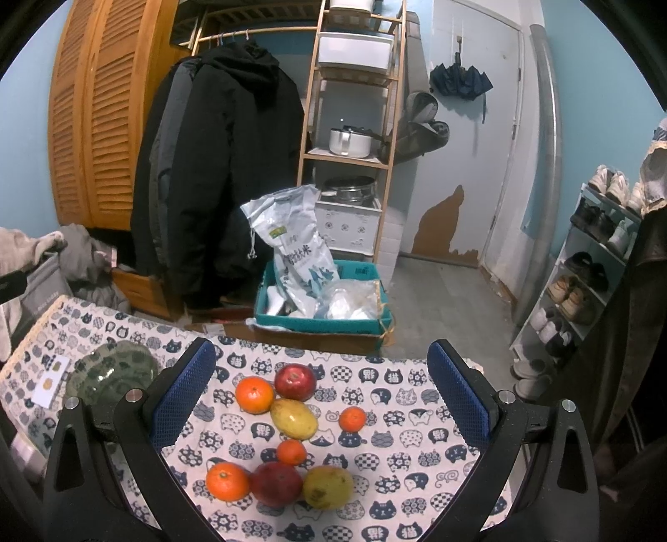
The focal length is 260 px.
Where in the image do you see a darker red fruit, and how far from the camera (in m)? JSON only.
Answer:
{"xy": [275, 483], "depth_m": 0.238}

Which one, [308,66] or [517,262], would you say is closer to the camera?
[308,66]

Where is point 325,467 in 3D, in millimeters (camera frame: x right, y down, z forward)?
(4, 270, 276)

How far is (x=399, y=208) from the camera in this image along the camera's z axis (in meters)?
1.126

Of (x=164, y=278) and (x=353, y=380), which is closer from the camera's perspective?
(x=353, y=380)

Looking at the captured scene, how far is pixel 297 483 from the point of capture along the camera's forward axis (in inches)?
9.85

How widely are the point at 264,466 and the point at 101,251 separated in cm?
110.8

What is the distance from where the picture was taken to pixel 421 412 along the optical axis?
400 mm

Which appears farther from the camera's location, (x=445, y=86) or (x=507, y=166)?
(x=507, y=166)

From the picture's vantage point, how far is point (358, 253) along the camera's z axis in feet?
2.867

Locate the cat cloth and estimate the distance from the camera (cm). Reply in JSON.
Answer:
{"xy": [417, 459], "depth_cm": 31.9}

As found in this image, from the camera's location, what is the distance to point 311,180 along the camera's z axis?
95.7 centimetres

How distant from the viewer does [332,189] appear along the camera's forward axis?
0.911m

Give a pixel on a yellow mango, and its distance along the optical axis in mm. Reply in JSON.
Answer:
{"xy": [293, 418], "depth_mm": 333}

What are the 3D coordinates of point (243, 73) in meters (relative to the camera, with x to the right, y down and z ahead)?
(-0.228, -0.566, 0.555)

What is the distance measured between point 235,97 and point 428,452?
0.915m

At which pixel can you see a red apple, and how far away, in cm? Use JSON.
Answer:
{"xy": [295, 382], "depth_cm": 39.0}

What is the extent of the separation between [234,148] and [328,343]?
0.578 m

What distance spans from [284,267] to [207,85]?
554 mm

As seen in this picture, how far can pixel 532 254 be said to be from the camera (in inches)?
42.49

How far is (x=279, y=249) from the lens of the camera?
636 millimetres
